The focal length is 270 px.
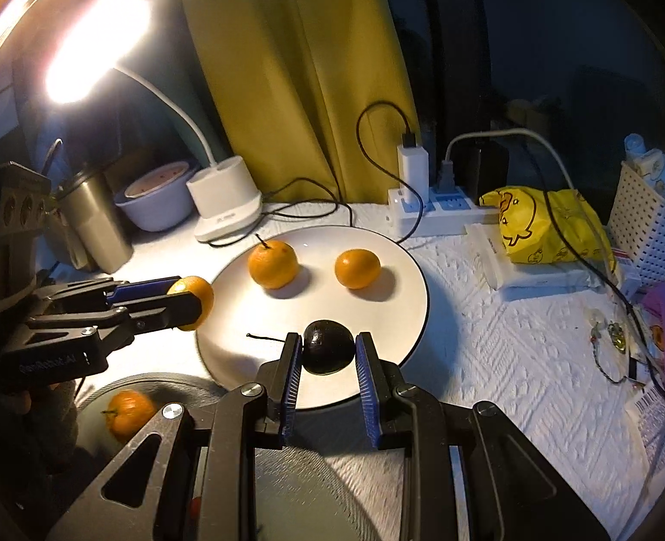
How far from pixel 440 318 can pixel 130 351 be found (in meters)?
0.287

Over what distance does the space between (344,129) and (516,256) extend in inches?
8.93

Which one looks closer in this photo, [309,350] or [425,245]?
[309,350]

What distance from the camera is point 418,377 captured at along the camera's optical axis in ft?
0.519

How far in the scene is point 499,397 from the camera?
0.133m

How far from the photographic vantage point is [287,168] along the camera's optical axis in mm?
345

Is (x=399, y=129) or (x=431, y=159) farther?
(x=431, y=159)

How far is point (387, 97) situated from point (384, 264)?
0.573 ft

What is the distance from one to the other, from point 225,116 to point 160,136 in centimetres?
19.7

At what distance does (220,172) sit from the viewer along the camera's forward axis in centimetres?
31.3

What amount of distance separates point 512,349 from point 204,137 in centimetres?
41.7

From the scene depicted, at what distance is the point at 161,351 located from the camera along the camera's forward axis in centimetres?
19.7

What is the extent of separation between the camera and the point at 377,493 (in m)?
0.106

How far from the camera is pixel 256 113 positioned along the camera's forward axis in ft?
0.920

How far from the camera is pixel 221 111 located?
294 millimetres

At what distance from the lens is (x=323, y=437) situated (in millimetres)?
137

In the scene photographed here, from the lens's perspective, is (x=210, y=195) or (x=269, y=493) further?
(x=210, y=195)

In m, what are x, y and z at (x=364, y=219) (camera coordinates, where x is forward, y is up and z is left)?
(0.313, 0.061, -0.039)

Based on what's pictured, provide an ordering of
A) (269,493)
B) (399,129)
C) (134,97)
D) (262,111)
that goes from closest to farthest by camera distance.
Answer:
(269,493) → (399,129) → (262,111) → (134,97)

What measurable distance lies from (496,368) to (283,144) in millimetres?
332

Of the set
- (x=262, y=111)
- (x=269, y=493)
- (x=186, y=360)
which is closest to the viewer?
(x=269, y=493)

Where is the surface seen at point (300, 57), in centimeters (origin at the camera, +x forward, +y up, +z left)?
(22.1, 23.4, 3.4)

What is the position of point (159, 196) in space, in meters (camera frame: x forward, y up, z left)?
(0.304, 0.105, 0.243)
